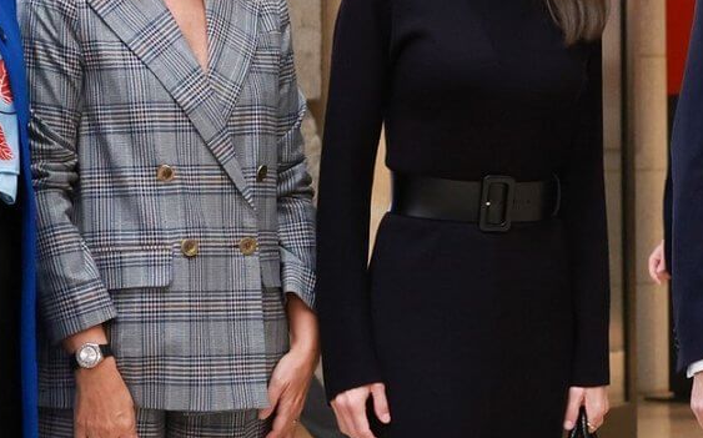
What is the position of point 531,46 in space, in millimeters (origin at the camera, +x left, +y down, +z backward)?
(-291, -279, -3084)

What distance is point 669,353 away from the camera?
922 cm

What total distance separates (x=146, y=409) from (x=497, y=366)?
1.85 ft

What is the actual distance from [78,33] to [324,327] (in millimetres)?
621

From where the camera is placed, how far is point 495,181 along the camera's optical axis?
3070 millimetres

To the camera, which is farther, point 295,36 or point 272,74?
point 295,36

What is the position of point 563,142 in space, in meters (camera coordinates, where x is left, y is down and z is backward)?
(-0.35, -0.12, -3.13)

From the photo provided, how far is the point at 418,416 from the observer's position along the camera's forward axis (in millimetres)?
3072

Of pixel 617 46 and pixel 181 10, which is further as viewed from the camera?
pixel 617 46

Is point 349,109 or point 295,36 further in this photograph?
point 295,36

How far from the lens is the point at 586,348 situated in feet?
10.4

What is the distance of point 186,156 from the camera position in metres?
3.07

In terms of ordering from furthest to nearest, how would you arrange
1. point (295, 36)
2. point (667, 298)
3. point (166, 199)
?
point (667, 298)
point (295, 36)
point (166, 199)

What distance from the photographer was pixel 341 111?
3.09m

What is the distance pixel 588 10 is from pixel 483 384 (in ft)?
2.08

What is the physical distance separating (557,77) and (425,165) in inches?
10.1

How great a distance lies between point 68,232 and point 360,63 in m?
0.54

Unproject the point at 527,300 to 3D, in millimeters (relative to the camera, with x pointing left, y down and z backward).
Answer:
(-283, 130, -3080)

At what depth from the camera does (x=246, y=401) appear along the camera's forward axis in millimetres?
3076

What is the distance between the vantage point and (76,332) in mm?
2987

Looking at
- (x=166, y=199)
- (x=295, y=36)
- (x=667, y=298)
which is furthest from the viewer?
(x=667, y=298)

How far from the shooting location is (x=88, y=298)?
298 cm

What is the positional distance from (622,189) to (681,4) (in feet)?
5.15
